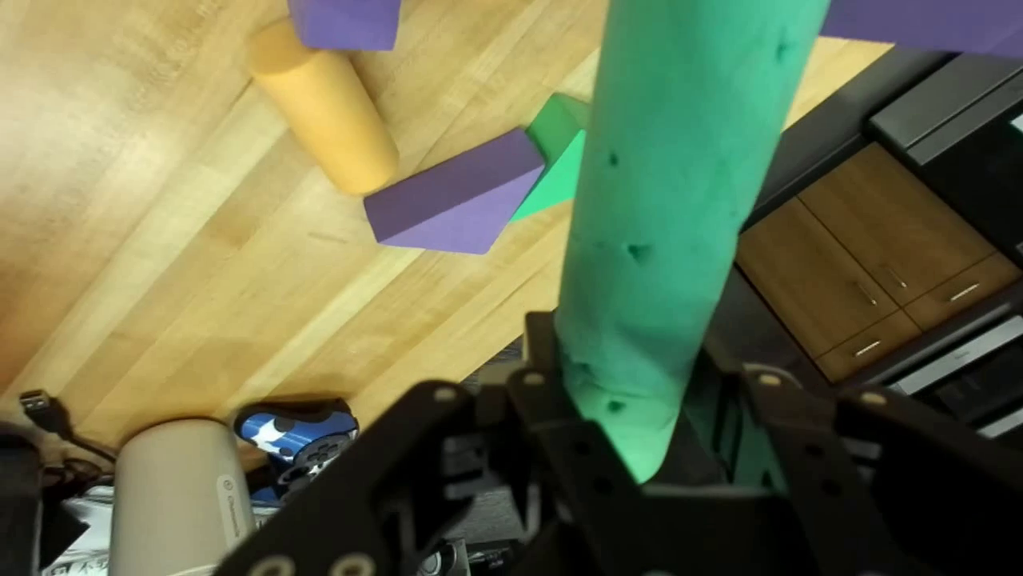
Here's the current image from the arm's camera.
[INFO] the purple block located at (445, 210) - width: 5.9 cm
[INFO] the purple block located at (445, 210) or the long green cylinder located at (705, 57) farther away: the purple block
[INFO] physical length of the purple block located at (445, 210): 9.6 cm
